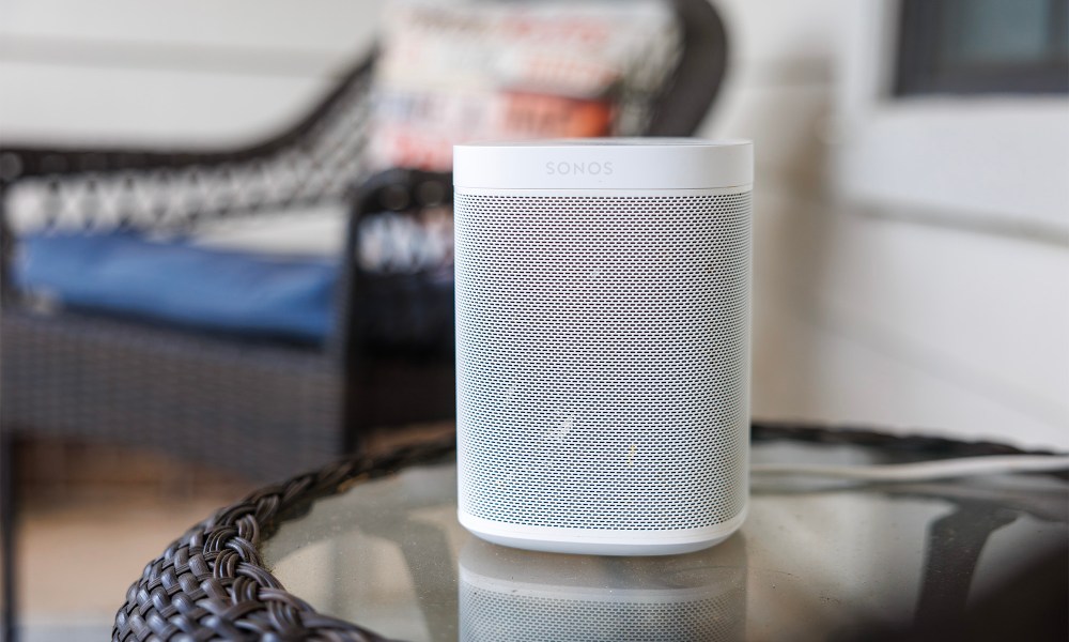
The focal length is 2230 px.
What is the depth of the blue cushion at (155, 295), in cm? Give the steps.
Edges: (12, 262), (338, 301)
Real size: about 25.7 cm
Size in the image = sqrt((338 - 12)^2 + (301 - 262)^2) = 328 px
Depth = focal length * real size / size in the image = 2230 * 25.7 / 328 = 174.7 cm
